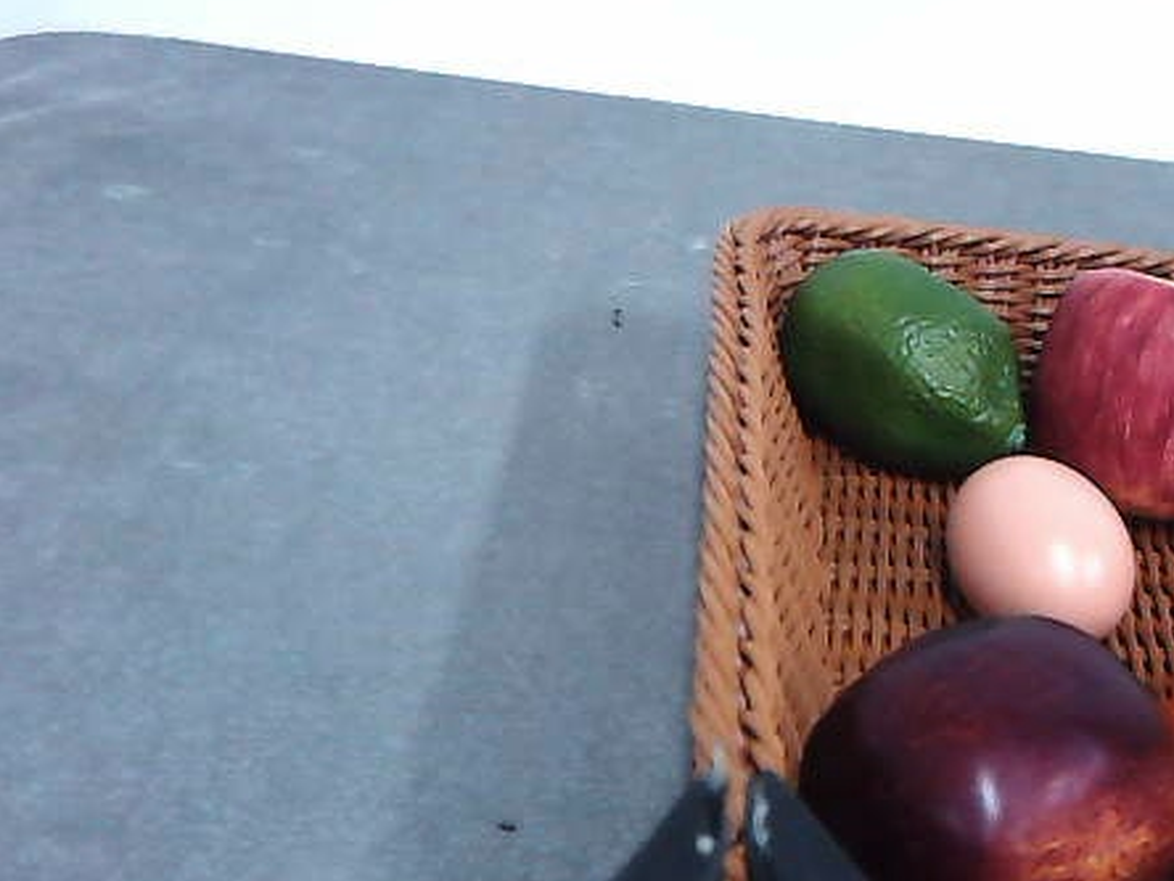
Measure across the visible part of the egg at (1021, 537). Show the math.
True span ≈ 4.7 cm
Edge pixels: (947, 522), (1136, 562)
Apparent span = sqrt((1136 - 947)^2 + (562 - 522)^2) = 193 px
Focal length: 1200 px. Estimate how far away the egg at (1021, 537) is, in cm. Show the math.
Distance from the camera = focal length * true span / apparent span = 1200 * 4.7 / 193 = 29.2 cm
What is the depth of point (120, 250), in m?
0.459
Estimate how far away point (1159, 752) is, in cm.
21.2
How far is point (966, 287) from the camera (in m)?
0.411
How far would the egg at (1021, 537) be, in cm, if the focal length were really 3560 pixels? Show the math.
Distance from the camera = focal length * true span / apparent span = 3560 * 4.7 / 193 = 86.7 cm
